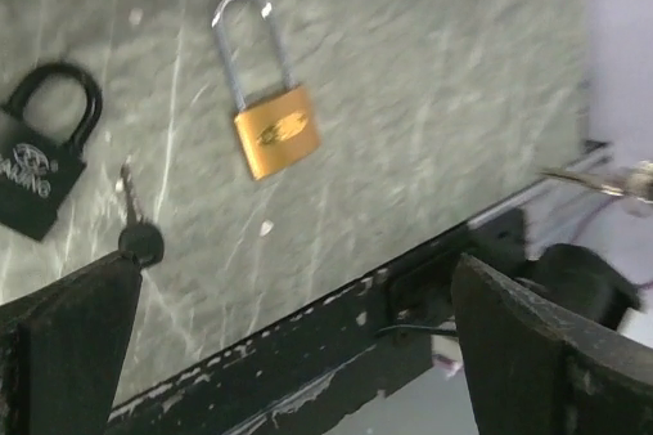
fingertip plane to the black padlock located at [10, 174]: 3.6 inches
gripper lateral delta to the key located at [143, 238]: Left 3.9 inches
finger-to-brass padlock located at [275, 122] gap: 8.9 inches
lateral correction for the black padlock located at [10, 174]: Left
forward distance from fingertips along the tool axis to the key located at [143, 238]: 4.3 inches
